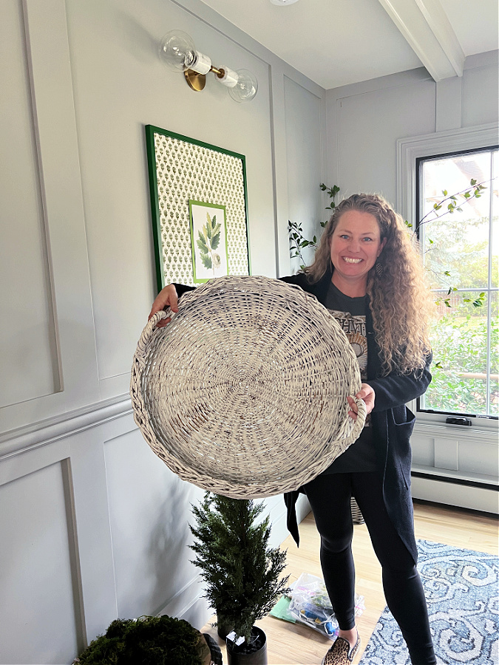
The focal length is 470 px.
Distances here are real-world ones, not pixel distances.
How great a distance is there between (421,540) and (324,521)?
108 centimetres

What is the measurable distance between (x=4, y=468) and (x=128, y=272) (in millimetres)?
690

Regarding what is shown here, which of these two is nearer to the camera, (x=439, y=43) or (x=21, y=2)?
(x=21, y=2)

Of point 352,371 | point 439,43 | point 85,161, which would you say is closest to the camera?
point 352,371

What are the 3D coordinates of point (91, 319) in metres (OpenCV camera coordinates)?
(-0.47, -0.04, 1.41)

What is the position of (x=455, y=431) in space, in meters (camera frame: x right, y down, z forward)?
(1.17, 0.56, 2.67)

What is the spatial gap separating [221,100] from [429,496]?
2344 mm

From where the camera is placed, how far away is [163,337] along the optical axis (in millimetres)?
1170

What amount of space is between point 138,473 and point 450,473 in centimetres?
189

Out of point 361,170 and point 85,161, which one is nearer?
point 85,161

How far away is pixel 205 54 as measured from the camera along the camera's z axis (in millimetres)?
1879

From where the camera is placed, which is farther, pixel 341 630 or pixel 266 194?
pixel 266 194

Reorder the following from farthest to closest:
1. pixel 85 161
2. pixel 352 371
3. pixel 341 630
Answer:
pixel 341 630 > pixel 85 161 > pixel 352 371

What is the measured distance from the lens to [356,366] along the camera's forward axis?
1.09 m

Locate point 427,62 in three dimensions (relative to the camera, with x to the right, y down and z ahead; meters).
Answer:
(0.86, -1.31, 2.29)

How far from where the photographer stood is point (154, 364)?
1.15 meters

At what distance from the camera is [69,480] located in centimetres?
135

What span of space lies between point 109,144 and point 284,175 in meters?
1.19

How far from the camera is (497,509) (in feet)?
8.25

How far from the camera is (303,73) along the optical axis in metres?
2.59

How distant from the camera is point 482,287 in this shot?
260 cm

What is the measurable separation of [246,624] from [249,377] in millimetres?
917

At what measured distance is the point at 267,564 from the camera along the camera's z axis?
1.68 metres
